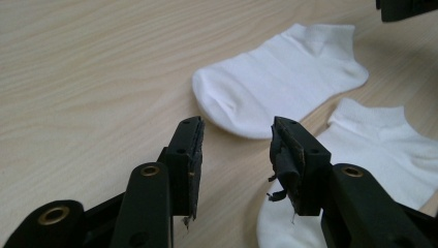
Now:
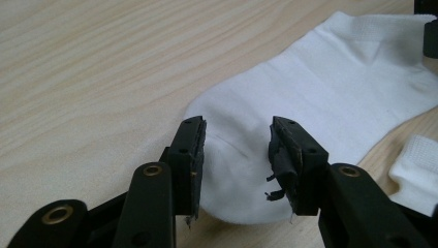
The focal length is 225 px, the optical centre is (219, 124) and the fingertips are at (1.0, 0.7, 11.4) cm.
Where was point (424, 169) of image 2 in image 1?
[349, 120]
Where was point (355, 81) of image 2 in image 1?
[307, 66]
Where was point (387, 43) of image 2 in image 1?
[328, 43]
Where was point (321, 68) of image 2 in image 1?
[284, 58]
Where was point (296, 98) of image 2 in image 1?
[267, 75]
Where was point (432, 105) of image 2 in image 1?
[359, 84]
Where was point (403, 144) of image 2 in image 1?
[336, 103]
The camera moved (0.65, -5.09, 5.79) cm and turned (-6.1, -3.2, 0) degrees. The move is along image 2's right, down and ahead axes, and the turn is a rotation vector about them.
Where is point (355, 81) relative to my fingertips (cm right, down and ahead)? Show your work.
Same point in image 1: (307, 66)
Lens distortion: small
With the camera's turn undone = (307, 66) rotated by (6.1, 3.2, 0) degrees = (325, 38)
Parallax in y = 38 − 81 = -43 px
Pixels from centre = 38 − 124 = -86 px
Depth = (focal length × move down − pixels from centre × move ahead) / parallax = (225 × (-5.09) − (-86) × 5.79) / (-43) = (-1145.25 − (-497.94)) / (-43) = -647.31 / (-43) = 15.1 cm
Right of the camera = (x − centre x) × depth / focal length = (355 − 219) × 15.1 / 225 = 9.1 cm
Down from the camera = (y − centre y) × depth / focal length = (81 − 124) × 15.1 / 225 = -2.9 cm
Offset = (right, down, depth) − fingertips = (9.1, -2.9, 15.1) − (1.0, 0.7, 11.4) = (8.1, -3.6, 3.7) cm
Is that point where the fingertips would close? no
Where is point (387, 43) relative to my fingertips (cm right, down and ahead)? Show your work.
Same point in image 1: (328, 43)
Lens distortion: small
With the camera's turn undone = (328, 43) rotated by (6.1, 3.2, 0) degrees = (350, 12)
Parallax in x = 350 − 387 = -37 px
Pixels from centre = 350 − 219 = 131 px
Depth = (focal length × move right − pixels from centre × move ahead) / parallax = (225 × 0.65 − 131 × 5.79) / (-37) = (146.25 − 758.49) / (-37) = -612.24 / (-37) = 16.5 cm
Right of the camera ≈ 12.5 cm
Down from the camera ≈ -6.0 cm
Offset = (right, down, depth) − fingertips = (12.5, -6.0, 16.5) − (1.0, 0.7, 11.4) = (11.5, -6.7, 5.1) cm
Is that point where the fingertips would close? no
